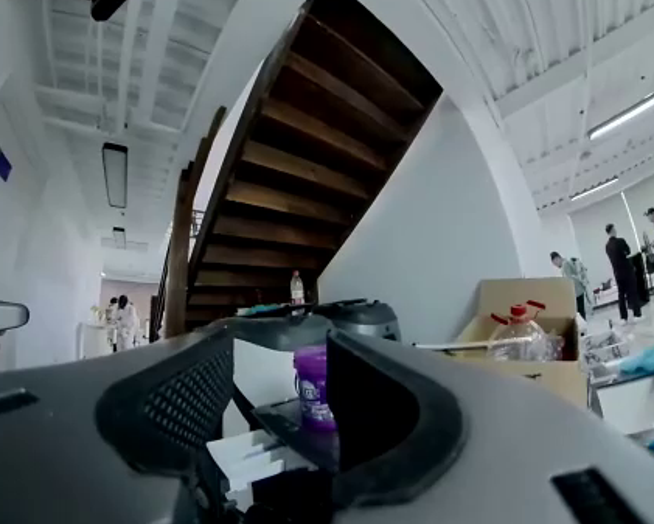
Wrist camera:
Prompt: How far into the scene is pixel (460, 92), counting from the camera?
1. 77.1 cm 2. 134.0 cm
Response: 2.

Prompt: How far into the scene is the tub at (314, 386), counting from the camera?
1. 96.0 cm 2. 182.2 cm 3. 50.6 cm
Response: 3.

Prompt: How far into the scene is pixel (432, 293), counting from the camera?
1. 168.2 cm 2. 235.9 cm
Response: 1.

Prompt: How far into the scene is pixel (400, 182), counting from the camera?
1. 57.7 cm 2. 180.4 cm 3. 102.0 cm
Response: 2.

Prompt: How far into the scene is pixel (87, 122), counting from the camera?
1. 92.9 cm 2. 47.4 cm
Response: 1.

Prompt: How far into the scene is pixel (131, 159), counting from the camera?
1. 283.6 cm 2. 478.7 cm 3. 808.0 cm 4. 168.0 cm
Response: 4.

